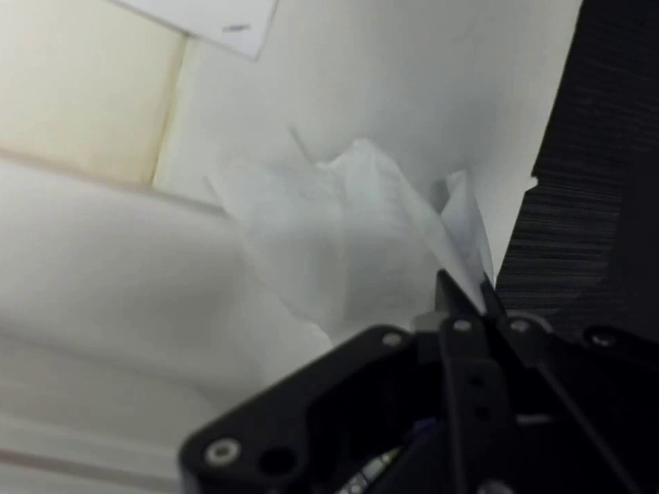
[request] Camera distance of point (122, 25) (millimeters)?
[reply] 190 millimeters
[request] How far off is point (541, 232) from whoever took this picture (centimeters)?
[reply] 139.0 centimeters
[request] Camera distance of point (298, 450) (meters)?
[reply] 0.088 meters
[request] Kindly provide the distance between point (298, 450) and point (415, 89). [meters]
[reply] 0.187 meters
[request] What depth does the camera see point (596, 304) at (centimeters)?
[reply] 154.5 centimeters
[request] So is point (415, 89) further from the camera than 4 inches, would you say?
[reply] yes
